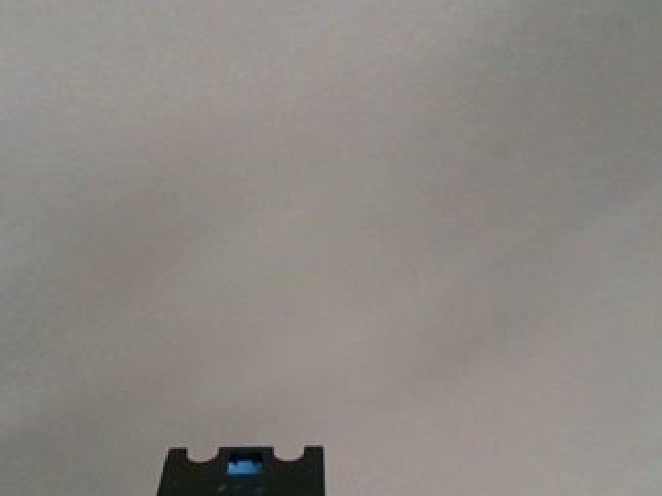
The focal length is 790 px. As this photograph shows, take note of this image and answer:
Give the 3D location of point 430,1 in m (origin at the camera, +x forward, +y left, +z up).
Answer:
(0.241, -0.030, 0.074)

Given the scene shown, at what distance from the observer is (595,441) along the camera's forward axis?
12.15 inches

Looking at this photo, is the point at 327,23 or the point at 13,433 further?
the point at 13,433

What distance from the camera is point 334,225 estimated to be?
26.0cm

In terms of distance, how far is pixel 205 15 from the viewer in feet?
0.756

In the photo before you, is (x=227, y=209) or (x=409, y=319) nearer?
(x=227, y=209)

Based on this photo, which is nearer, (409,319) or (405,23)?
(405,23)

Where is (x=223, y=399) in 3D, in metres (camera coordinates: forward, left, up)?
(0.273, 0.037, -0.053)

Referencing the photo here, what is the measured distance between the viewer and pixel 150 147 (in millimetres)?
240

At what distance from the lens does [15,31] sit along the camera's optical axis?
0.222 meters

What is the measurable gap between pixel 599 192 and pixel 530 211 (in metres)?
0.025

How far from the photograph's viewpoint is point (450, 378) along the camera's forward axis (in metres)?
0.287

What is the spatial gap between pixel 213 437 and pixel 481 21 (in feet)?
0.542

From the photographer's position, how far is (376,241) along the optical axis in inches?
10.39

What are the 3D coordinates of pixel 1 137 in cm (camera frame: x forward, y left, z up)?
(23.1, 9.8, 3.3)

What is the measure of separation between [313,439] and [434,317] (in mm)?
62

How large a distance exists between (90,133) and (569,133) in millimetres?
153

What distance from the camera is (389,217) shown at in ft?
0.859

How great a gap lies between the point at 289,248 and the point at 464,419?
0.316 feet

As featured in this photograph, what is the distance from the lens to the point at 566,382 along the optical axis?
29.7 centimetres

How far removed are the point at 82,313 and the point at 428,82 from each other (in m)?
0.132
